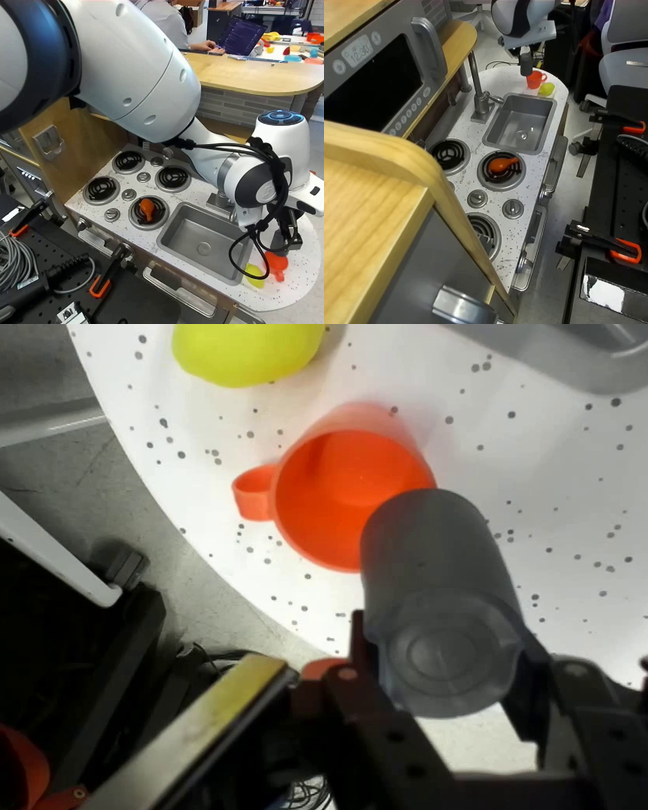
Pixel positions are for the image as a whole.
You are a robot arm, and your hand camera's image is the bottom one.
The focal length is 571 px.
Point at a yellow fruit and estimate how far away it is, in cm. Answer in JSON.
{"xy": [248, 341], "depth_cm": 17.6}
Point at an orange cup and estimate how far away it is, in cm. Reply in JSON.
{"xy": [343, 485], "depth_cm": 23.3}
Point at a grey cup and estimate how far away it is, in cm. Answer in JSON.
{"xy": [431, 559], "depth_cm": 15.2}
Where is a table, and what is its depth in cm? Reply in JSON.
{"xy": [623, 613], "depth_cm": 25.6}
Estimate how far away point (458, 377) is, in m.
0.207
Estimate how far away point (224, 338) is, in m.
0.176
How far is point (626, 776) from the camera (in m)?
0.085
